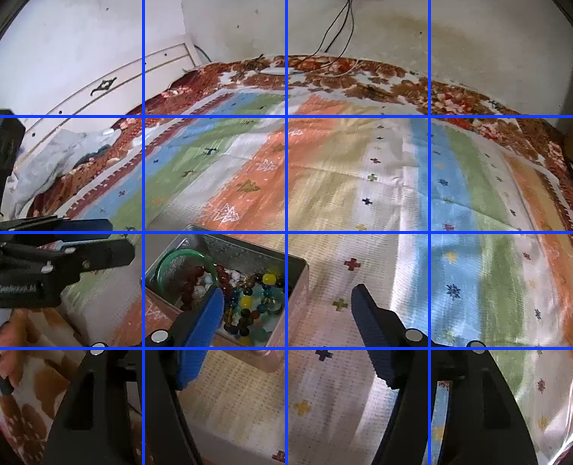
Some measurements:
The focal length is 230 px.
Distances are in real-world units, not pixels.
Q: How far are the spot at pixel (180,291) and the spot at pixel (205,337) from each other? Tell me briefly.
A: The distance is about 188 mm.
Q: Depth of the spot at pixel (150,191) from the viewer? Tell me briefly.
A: The depth is 388 mm.
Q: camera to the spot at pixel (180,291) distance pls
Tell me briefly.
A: 249 mm or so.
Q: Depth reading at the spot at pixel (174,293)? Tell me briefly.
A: It's 238 mm away.
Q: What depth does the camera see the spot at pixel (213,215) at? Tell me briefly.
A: It's roughly 334 mm from the lens.
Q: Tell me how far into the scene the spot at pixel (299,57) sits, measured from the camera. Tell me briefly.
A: Depth: 868 mm.
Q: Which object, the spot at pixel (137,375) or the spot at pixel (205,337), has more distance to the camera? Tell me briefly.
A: My answer is the spot at pixel (205,337).
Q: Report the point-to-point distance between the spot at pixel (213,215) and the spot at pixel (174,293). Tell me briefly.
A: ~136 mm
